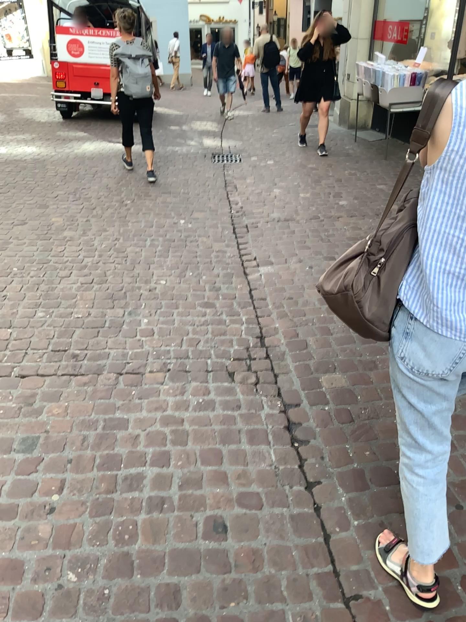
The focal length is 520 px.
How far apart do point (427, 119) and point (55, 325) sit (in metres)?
2.33

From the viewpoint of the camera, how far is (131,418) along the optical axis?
86.1 inches

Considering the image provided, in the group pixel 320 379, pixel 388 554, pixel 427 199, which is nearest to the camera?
pixel 427 199

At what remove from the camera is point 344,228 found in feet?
14.0

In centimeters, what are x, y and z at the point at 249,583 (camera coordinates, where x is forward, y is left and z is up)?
(156, -5, -84)

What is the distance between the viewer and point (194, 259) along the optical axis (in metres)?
3.73

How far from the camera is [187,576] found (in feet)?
5.12

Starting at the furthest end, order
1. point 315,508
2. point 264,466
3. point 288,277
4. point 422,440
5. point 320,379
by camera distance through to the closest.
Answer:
point 288,277
point 320,379
point 264,466
point 315,508
point 422,440

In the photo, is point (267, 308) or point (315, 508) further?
point (267, 308)

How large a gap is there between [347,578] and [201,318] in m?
1.67

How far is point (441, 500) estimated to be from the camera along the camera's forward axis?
4.52 ft

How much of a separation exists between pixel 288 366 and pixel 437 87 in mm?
1754

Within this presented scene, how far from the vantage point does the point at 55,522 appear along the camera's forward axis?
171 cm

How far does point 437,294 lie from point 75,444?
1.53 m

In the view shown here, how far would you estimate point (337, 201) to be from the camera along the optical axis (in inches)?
195

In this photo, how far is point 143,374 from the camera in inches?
97.1

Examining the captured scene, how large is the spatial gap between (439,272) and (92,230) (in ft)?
11.4

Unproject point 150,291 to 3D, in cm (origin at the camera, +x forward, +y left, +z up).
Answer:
(326, 51, 8)

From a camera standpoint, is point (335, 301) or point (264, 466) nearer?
point (335, 301)

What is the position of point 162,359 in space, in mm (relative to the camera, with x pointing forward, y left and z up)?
(2586, 347, -277)

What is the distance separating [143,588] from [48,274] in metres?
2.35

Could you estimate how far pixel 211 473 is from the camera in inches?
76.3
